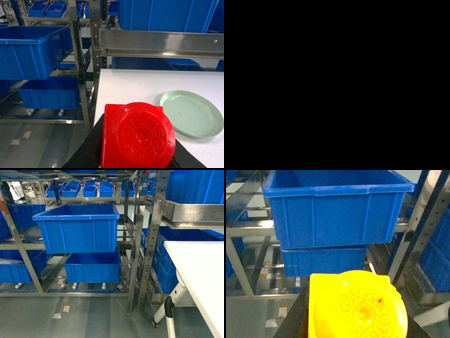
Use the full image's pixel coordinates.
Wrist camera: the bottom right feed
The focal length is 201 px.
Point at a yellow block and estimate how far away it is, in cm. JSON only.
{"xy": [357, 318], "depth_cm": 6.3}
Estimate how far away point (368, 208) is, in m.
0.492
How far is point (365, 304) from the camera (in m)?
0.065
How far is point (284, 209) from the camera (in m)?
0.471
